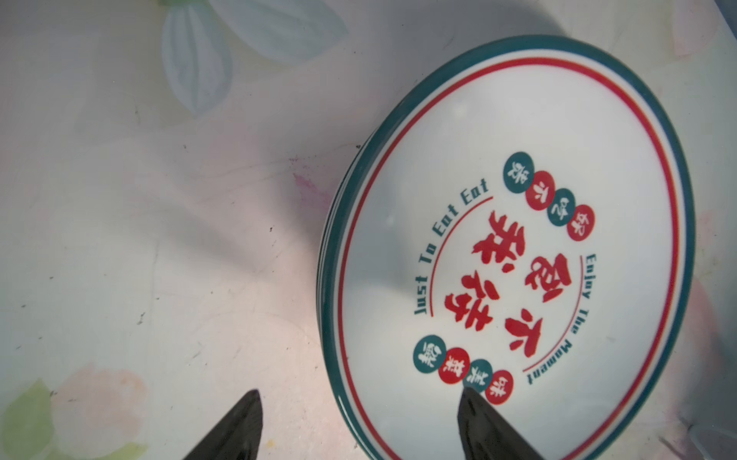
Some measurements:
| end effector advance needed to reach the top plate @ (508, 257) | 0.06 m. |
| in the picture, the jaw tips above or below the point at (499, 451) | Above. |
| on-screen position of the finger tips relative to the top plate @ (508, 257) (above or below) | Below. |
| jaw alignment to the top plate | 0.08 m to the right / 0.02 m up. |
